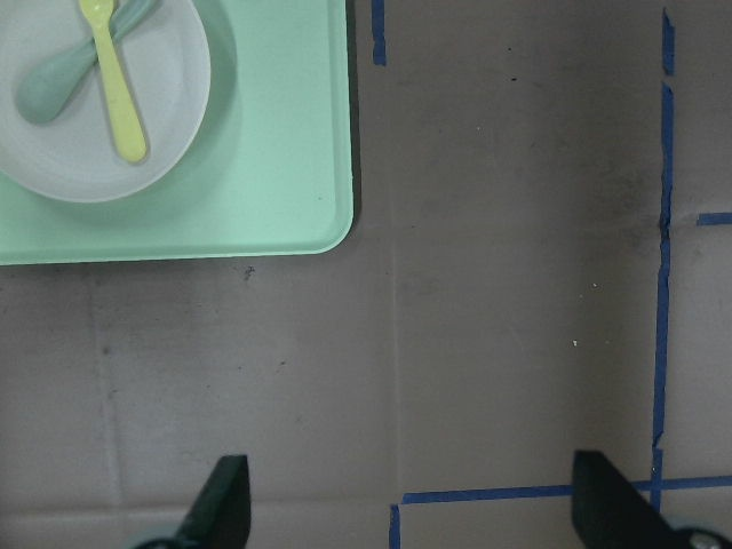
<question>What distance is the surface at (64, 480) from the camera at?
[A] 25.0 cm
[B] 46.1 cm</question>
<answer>[B]</answer>
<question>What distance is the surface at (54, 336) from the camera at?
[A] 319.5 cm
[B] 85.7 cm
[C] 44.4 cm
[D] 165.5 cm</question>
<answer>[C]</answer>
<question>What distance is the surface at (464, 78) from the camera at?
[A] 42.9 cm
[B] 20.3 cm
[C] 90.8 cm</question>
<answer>[A]</answer>
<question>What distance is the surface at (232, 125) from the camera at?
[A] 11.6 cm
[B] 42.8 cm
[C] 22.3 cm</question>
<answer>[B]</answer>
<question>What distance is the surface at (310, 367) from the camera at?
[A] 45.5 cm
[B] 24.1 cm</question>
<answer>[A]</answer>
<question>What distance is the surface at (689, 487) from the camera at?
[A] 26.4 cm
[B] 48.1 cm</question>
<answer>[B]</answer>
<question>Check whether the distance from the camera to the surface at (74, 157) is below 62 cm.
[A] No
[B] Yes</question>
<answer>[B]</answer>
